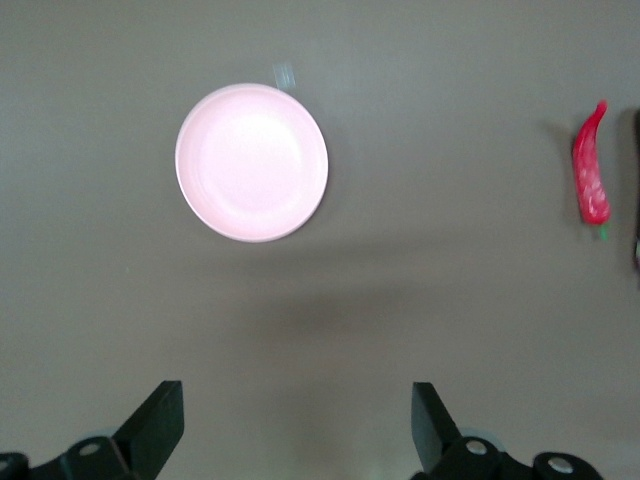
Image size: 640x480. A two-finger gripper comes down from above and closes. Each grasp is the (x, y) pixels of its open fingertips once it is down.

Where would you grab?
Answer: [[567, 170], [601, 162]]

